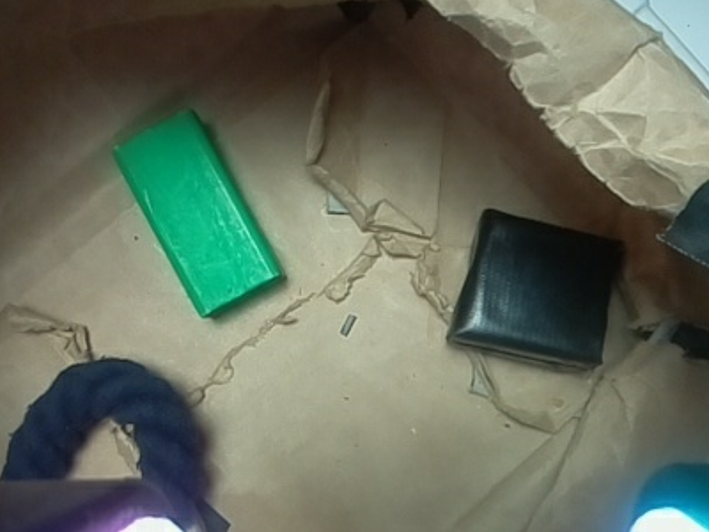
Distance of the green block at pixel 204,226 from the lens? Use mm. It's about 194 mm away.
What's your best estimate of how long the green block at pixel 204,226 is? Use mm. 65 mm end to end.
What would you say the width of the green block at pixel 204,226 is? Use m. It's about 0.030 m across.
